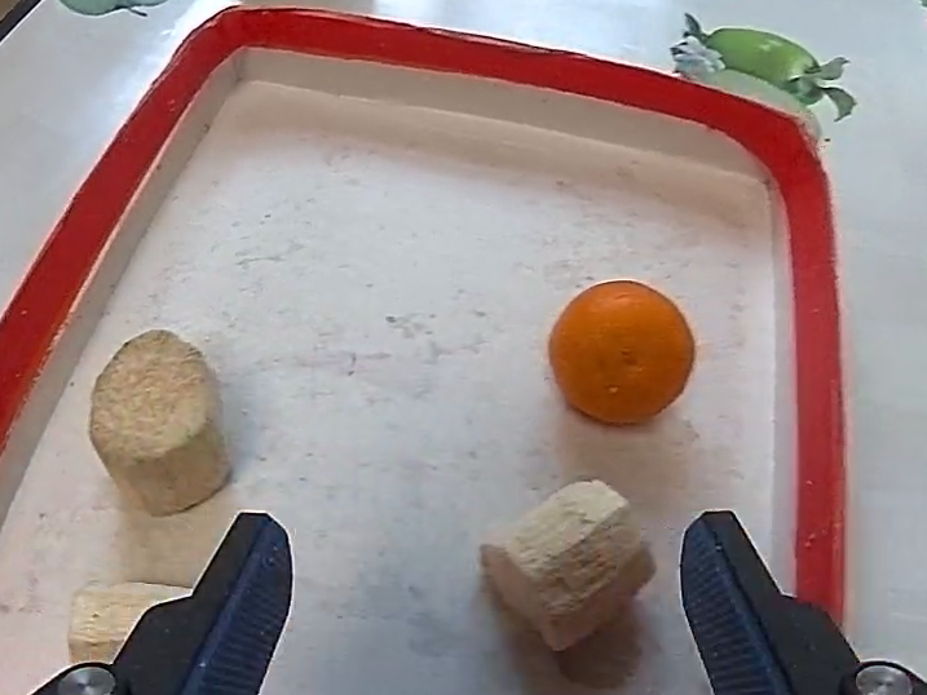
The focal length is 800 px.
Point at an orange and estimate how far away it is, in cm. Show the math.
Pixel: (622, 353)
Edge pixels: (564, 401), (677, 304)
Span in pixels = √((677 − 564)² + (401 − 304)²) = 149 px
Real span ≈ 3.6 cm
Distance = focal length × real span / span in pixels = 800 × 3.6 / 149 = 19.3 cm
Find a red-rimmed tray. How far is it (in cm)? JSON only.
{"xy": [808, 277], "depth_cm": 21.6}
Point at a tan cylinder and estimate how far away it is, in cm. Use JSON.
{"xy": [159, 403], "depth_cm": 16.6}
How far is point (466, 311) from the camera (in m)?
0.219
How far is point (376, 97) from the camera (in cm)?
26.2
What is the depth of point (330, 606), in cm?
17.1
